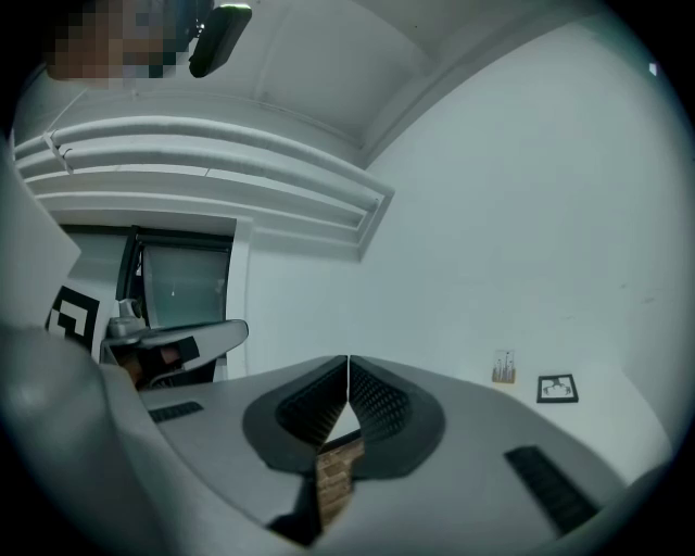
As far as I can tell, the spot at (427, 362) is 0.831 metres from the camera.
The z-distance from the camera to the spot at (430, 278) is 0.870 metres.
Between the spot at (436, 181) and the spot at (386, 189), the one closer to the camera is the spot at (436, 181).
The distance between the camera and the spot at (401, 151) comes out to 1.070 metres.
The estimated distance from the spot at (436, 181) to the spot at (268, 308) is 1.303 metres.
